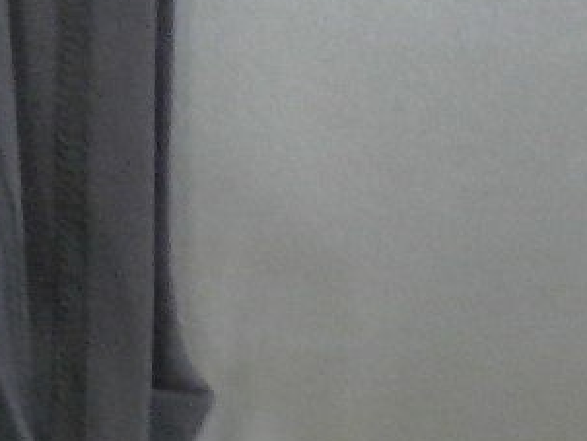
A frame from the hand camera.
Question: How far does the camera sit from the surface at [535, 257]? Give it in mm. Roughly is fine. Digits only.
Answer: 235

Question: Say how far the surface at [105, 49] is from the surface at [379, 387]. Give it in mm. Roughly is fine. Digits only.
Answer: 105

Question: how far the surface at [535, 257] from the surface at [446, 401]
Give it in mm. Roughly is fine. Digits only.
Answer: 44

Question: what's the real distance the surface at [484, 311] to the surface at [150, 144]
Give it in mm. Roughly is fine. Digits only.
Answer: 95

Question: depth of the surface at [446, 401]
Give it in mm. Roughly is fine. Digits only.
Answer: 229

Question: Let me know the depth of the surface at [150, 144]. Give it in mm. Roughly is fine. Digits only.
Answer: 206

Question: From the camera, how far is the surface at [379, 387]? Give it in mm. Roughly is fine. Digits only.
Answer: 224

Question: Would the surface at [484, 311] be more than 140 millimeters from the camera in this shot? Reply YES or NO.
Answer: YES

